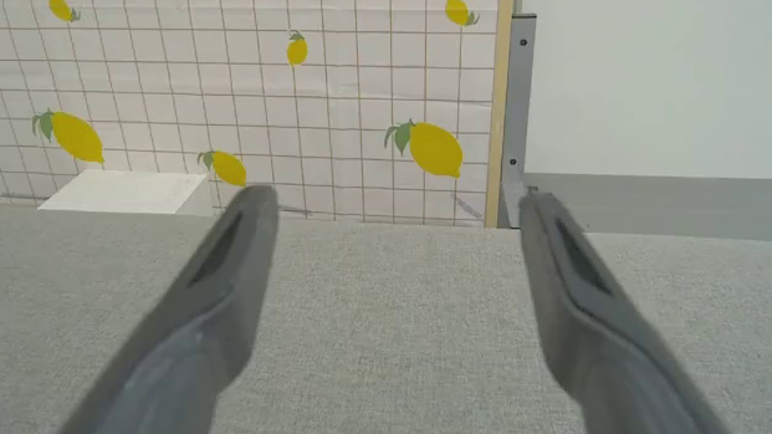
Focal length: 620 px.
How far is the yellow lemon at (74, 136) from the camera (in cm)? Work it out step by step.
Actual span ≈ 12.0 cm
Edges: (40, 114), (102, 154)
Span in pixels = √((102 - 40)² + (154 - 114)²) = 74 px
Depth = focal length × actual span / span in pixels = 620 × 12.0 / 74 = 100.5 cm
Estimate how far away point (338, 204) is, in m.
1.005
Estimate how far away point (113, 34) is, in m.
0.939
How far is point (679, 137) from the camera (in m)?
1.057
